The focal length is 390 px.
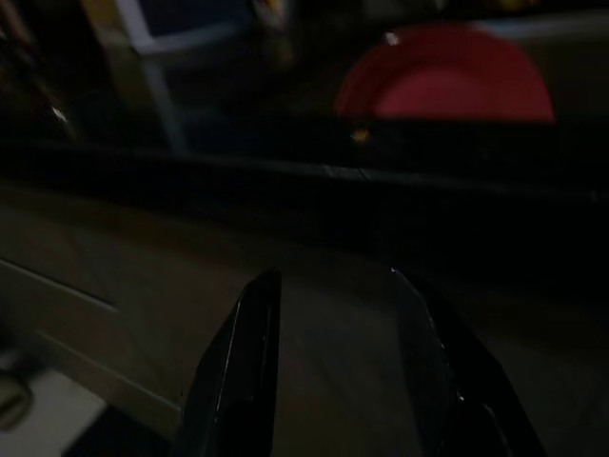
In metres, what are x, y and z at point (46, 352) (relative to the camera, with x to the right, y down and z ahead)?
(-0.573, 0.285, 0.852)

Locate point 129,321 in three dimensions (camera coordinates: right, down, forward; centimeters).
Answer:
(-23.4, 13.0, 51.5)

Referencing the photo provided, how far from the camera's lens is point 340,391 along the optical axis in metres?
0.312

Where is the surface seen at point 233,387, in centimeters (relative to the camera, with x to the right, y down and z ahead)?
(-1.3, 2.9, 6.8)

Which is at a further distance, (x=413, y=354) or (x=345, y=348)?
(x=345, y=348)

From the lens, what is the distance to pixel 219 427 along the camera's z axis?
0.206ft

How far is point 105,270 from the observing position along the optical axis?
0.450 meters

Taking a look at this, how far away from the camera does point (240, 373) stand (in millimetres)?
70

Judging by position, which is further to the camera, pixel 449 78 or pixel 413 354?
pixel 449 78

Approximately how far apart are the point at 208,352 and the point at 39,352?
1029 millimetres

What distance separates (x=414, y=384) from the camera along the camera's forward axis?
85mm

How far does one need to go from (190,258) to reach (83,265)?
22.7 centimetres

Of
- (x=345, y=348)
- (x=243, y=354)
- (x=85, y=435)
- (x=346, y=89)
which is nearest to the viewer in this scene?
(x=243, y=354)

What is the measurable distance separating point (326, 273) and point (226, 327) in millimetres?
165

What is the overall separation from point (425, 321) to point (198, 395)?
0.162 feet

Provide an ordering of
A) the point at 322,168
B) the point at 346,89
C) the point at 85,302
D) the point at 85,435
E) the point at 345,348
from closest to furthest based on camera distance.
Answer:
the point at 322,168 < the point at 345,348 < the point at 346,89 < the point at 85,302 < the point at 85,435

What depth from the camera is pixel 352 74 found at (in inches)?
14.71

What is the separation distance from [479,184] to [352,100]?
244mm

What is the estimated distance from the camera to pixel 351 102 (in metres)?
0.374

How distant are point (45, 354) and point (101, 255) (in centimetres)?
62.1

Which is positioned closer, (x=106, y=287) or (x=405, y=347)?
(x=405, y=347)

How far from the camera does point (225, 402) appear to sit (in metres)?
0.066

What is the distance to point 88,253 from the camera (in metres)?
0.444
